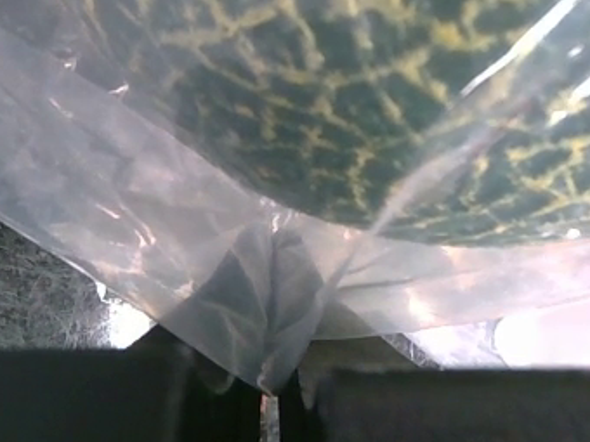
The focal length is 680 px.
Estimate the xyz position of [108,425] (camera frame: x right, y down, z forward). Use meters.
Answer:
(-0.009, 0.010, 0.033)

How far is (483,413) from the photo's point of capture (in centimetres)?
3.3

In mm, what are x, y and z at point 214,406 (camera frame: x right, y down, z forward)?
(-5, 11, 43)

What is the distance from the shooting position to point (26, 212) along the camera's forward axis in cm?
13.5

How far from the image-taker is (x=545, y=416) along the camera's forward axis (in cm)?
3.4

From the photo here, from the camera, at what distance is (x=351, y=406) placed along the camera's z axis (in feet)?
0.111

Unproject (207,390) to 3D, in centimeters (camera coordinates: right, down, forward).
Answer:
(-0.5, 1.0, 4.1)

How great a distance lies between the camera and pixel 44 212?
13.3 cm

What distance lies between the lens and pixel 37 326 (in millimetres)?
164

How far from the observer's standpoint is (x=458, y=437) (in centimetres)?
3.3

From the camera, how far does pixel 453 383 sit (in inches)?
1.35

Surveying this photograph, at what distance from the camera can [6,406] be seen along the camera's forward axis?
0.108 feet
